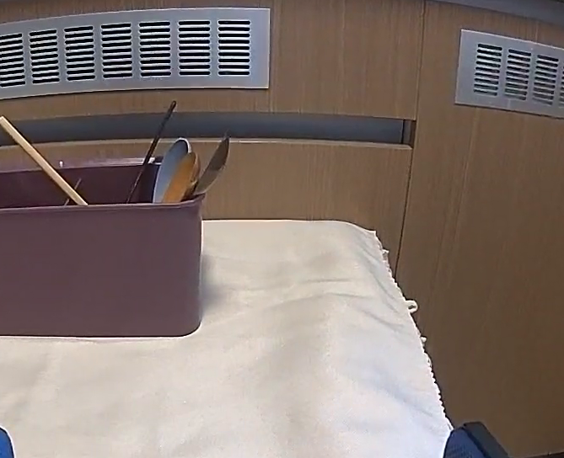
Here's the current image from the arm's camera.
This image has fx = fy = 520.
The depth of point <530, 18> is 472 millimetres.
From where the picture was taken, point <378, 290> is about 408 millimetres away.
The actual distance between point <68, 286> and point <151, 59> is close to 247 millimetres.
Comparing how far point <151, 59> and point <267, 372> are from the camera, the nearer is point <267, 372>.
